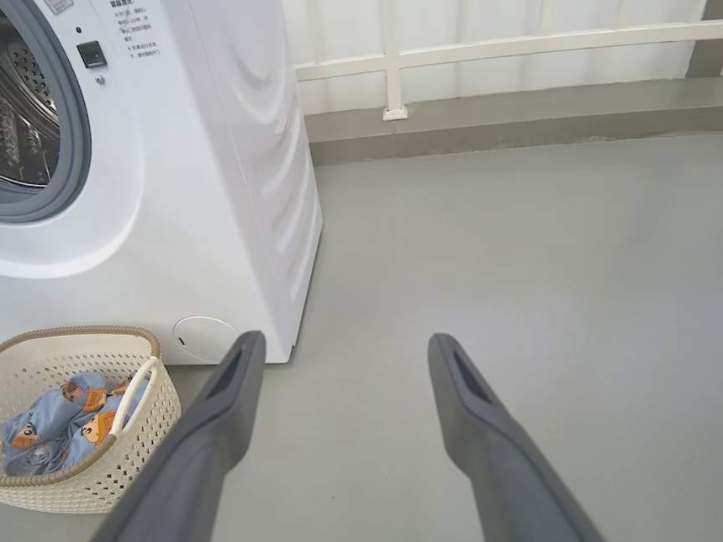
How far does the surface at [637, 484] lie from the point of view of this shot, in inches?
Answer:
18.1 inches.
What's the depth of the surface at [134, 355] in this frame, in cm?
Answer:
56.8 centimetres.
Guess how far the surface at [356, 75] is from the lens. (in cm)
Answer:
130.5 centimetres.
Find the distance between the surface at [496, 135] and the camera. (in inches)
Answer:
46.5 inches.
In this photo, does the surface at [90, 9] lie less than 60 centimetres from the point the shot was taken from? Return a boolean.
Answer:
True
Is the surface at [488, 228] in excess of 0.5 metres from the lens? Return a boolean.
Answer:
True
